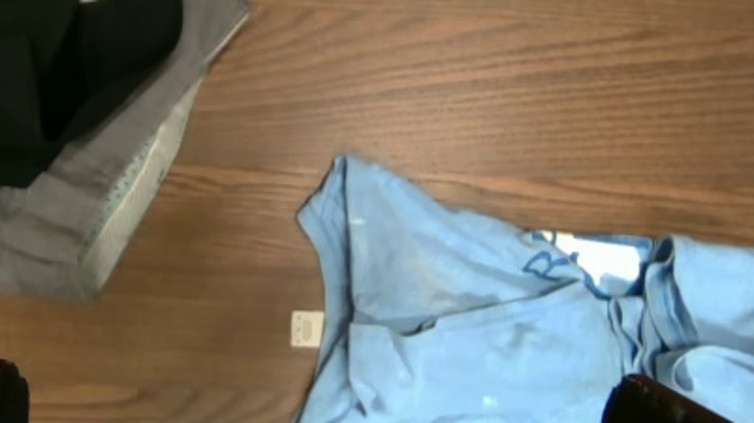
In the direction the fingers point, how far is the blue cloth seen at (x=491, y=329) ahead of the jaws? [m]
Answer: approximately 0.267 m
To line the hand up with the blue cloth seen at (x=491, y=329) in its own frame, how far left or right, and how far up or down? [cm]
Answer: right 12.0 cm, down 21.0 cm
